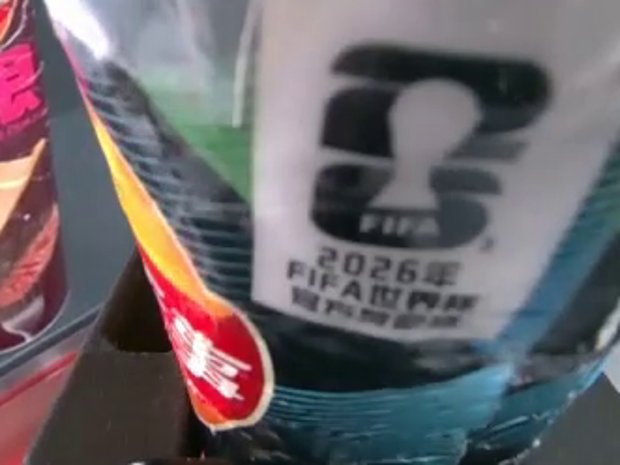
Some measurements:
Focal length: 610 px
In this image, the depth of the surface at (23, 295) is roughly 24.3 cm.
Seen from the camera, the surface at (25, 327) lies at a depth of 25.4 cm.
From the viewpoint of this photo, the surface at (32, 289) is 24.6 cm away.
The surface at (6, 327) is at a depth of 24.7 cm.
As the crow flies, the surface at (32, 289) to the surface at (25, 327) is 1.9 cm.
